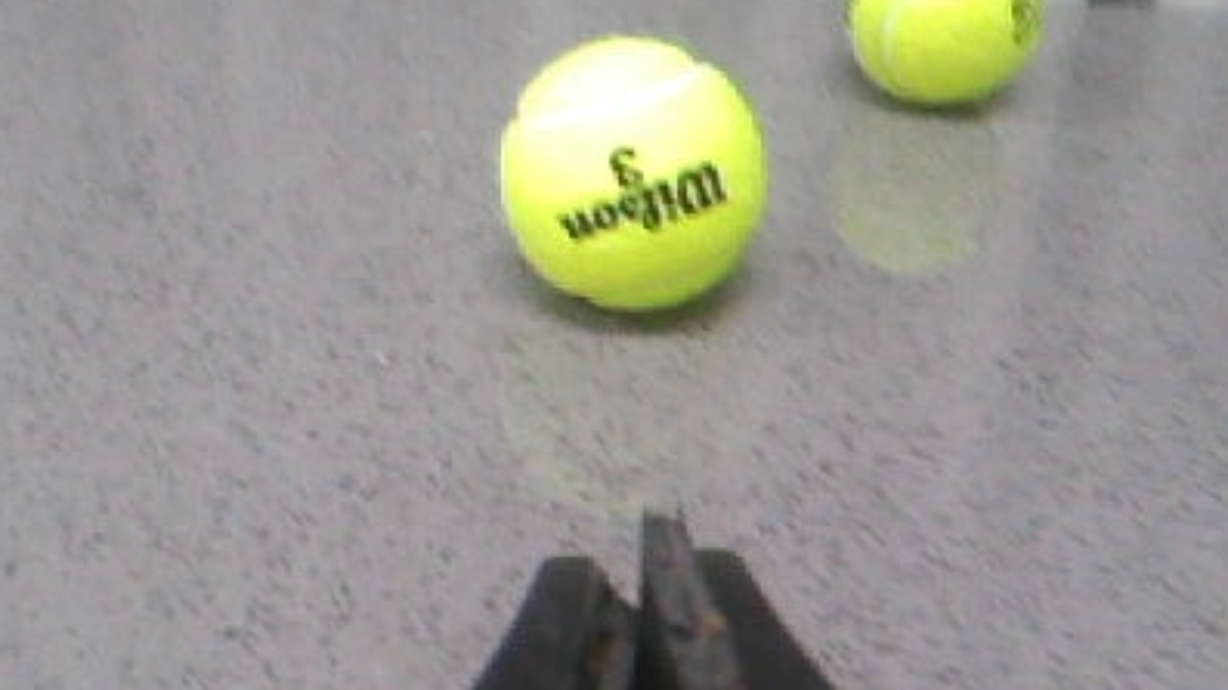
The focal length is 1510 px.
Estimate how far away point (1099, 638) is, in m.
0.29
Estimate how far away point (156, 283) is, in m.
0.39
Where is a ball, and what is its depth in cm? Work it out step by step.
Pixel: (632, 159)
Edge pixels: (634, 38), (634, 310)
Span in the image = 310 - 38 = 272 px
True span: about 6.7 cm
Depth = focal length * true span / span in the image = 1510 * 6.7 / 272 = 37.2 cm
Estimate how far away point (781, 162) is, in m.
0.48
